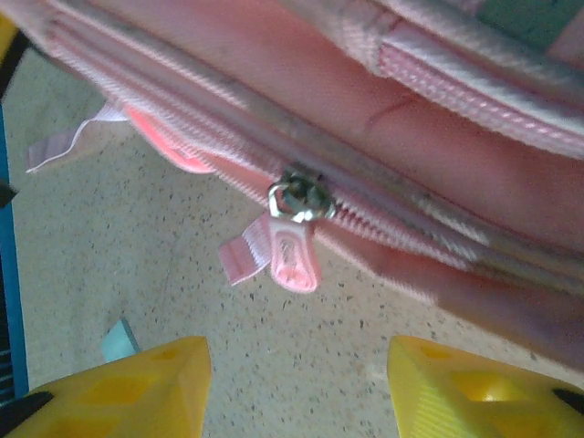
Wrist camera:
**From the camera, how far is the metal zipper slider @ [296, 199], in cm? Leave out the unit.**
7.6

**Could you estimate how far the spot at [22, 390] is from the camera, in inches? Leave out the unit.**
19.6

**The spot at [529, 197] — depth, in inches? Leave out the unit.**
2.5

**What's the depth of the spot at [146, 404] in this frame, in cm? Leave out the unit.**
6.0

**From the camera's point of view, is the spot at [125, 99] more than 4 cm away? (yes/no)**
yes

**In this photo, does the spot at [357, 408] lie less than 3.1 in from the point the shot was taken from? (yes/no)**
no

